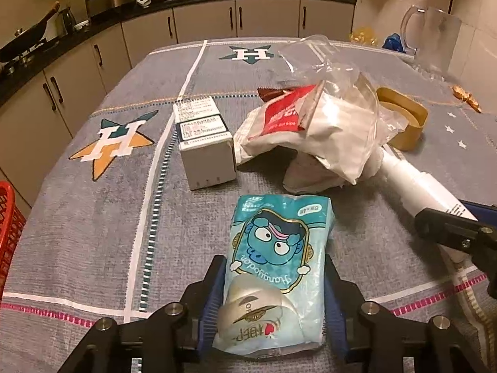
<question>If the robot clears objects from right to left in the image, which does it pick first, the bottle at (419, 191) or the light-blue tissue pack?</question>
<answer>the bottle</answer>
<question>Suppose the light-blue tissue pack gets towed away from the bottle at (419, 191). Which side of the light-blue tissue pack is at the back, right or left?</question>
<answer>right</answer>
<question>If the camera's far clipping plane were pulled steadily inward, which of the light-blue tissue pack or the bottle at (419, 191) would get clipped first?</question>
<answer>the bottle</answer>
